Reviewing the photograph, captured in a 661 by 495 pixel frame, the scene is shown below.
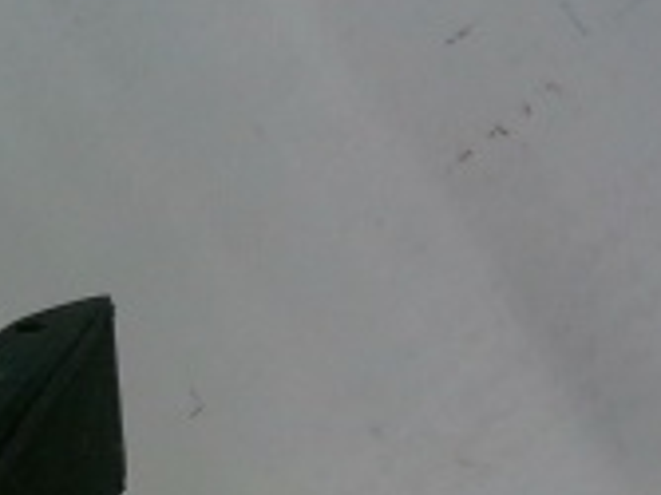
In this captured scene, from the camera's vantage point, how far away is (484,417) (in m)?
0.246

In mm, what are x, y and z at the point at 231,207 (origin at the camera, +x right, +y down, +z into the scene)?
(-28, -11, 247)

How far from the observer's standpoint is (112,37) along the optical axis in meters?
0.245

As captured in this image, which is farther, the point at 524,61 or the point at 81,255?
the point at 81,255

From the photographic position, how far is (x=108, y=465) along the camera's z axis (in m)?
0.097

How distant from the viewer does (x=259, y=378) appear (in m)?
0.252

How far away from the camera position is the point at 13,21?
9.76 inches

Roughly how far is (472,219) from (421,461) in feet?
0.237

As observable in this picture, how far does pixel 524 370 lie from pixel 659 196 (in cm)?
6.1

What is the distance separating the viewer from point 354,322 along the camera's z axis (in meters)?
0.247

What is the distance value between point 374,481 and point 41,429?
0.186 m

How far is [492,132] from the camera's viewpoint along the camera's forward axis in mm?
237

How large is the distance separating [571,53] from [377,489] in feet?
0.443

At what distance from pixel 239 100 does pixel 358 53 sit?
0.035m

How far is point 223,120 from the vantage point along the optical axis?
0.802 feet

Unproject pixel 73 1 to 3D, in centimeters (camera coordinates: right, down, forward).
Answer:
(-7.2, -6.8, 24.5)

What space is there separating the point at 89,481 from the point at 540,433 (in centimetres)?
17.9

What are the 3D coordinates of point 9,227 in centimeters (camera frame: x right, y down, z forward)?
(-9.4, -0.6, 25.5)

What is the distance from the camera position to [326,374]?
0.819 feet
